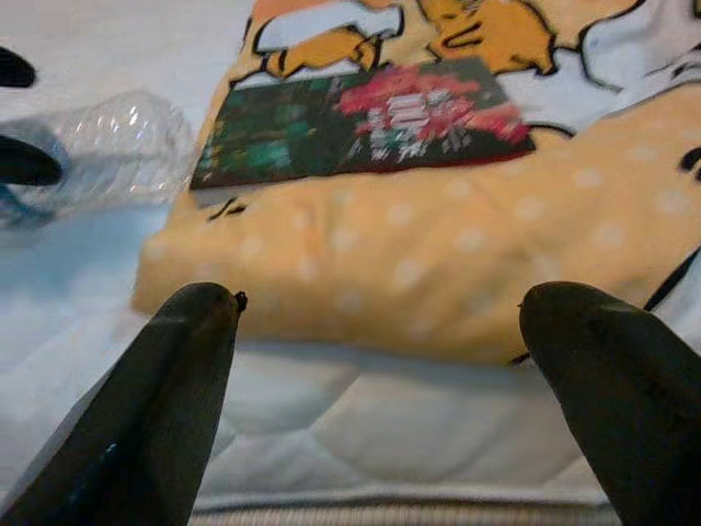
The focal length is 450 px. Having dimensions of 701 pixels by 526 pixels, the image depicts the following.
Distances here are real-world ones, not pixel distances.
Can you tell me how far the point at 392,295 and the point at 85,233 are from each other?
0.206 m

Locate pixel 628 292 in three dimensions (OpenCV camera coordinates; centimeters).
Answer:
(9.9, 1.2, 15.7)

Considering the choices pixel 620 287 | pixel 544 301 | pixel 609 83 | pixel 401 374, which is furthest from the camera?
pixel 609 83

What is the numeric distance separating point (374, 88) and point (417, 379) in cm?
20.8

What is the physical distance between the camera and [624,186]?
171 millimetres

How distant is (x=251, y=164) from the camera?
0.264 meters

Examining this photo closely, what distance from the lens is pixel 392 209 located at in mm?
188

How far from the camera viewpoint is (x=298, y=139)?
0.910ft

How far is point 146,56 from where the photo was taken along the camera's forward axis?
457 mm

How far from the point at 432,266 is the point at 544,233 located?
4.4 cm

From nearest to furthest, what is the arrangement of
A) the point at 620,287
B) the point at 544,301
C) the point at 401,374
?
the point at 544,301 < the point at 620,287 < the point at 401,374

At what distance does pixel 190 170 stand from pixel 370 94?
0.131 meters

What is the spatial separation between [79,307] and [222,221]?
10.3 cm

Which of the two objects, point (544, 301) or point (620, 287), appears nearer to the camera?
point (544, 301)

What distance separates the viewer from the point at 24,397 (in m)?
0.223

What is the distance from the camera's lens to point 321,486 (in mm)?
214

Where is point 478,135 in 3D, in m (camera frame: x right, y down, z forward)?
(0.073, -0.070, 0.252)

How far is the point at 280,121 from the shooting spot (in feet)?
0.978

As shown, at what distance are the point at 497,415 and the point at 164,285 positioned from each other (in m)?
0.164

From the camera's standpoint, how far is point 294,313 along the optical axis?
7.48 inches

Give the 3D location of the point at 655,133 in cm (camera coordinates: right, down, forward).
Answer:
(13.2, -5.4, 19.1)

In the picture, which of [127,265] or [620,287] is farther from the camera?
[127,265]
